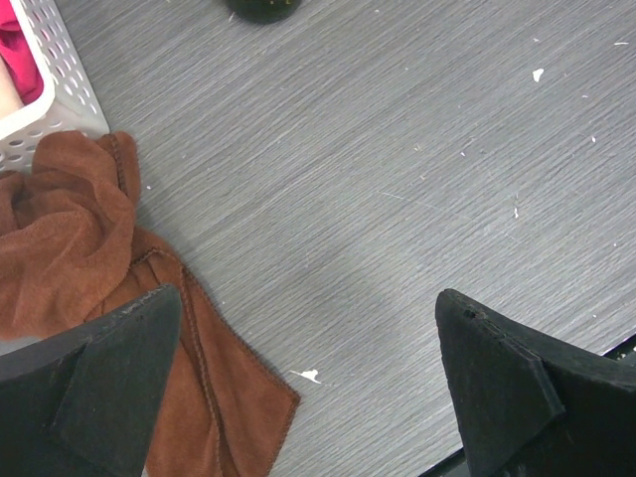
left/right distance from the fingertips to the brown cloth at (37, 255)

6.8 inches to the left.

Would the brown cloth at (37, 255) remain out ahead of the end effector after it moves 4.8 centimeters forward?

Yes.

